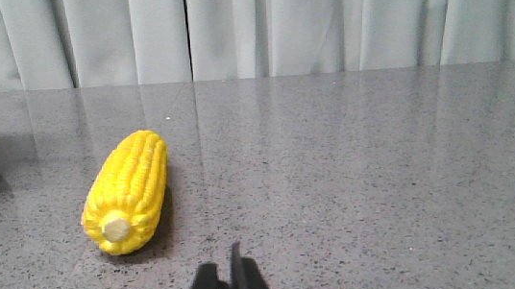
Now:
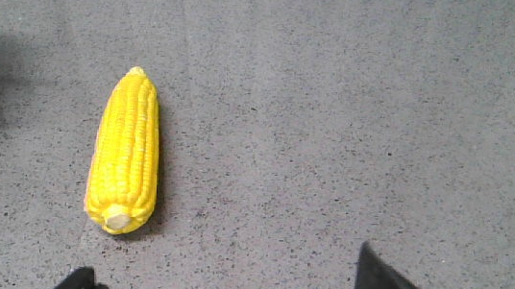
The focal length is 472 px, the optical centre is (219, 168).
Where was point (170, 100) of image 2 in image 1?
[180, 162]
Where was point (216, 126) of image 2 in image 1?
[227, 176]
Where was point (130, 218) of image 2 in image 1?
[129, 227]
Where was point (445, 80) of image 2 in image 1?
[459, 132]
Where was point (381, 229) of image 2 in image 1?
[418, 239]
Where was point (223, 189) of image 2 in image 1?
[235, 219]
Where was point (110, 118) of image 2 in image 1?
[116, 153]
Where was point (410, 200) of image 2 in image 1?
[445, 215]
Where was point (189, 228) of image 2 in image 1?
[197, 251]
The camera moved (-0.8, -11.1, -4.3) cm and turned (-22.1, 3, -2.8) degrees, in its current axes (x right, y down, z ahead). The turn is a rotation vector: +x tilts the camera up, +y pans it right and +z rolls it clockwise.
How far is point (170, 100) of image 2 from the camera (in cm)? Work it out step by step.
Same point in image 1: (180, 162)
Lens distortion: small
With the camera's turn undone = (180, 162) rotated by (22.1, -3, 2.8) degrees = (155, -34)
Disparity in y = -34 − 100 = -134 px
Pixels from centre = -34 − 168 = -202 px
Depth = (focal length × move down − pixels from centre × move ahead) ÷ disparity = (472 × (-11.1) − (-202) × (-4.3)) ÷ (-134) = (-5239.2 − 868.6) ÷ (-134) = -6107.8 ÷ (-134) = 45.6 cm
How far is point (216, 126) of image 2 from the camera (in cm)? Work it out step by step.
Same point in image 1: (227, 176)
Lens distortion: small
With the camera's turn undone = (227, 176) rotated by (22.1, -3, 2.8) degrees = (206, -15)
Disparity in y = -15 − 126 = -141 px
Pixels from centre = -15 − 168 = -183 px
Depth = (focal length × move down − pixels from centre × move ahead) ÷ disparity = (472 × (-11.1) − (-183) × (-4.3)) ÷ (-141) = (-5239.2 − 786.9) ÷ (-141) = -6026.1 ÷ (-141) = 42.7 cm
